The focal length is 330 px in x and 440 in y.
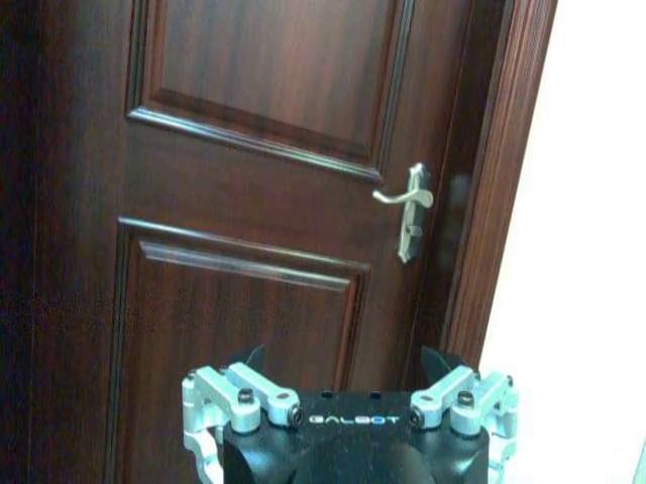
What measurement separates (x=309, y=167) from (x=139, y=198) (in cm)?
29.4

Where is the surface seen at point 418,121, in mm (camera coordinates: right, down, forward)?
(176, -180, 636)

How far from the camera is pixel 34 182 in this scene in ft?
1.707

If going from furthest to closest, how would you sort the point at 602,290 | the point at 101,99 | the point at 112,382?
the point at 602,290 > the point at 112,382 > the point at 101,99

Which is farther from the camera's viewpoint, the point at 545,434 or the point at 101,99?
the point at 545,434

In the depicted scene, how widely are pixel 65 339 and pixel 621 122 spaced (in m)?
1.048

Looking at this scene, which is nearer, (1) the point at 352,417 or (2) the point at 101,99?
(1) the point at 352,417

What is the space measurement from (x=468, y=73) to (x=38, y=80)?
0.711 m

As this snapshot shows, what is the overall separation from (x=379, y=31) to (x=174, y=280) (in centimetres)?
49.9

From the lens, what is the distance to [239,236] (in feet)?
1.978

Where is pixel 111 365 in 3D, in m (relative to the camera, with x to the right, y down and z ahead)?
(-0.391, 0.163, 0.597)

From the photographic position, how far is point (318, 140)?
1.982 ft

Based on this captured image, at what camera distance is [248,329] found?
63.5cm

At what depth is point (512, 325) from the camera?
637 millimetres

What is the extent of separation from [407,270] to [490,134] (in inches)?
9.60

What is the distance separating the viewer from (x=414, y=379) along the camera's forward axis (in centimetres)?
66.7

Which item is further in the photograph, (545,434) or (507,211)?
(545,434)

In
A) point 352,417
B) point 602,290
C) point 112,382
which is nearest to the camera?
point 352,417

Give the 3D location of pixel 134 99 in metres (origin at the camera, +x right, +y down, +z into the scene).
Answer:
(-0.312, -0.179, 0.535)

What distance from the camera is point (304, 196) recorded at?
0.615 metres

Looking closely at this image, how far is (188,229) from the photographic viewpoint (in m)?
0.584

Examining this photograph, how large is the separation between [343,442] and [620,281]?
2.642 ft

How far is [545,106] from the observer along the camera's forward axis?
57.9cm
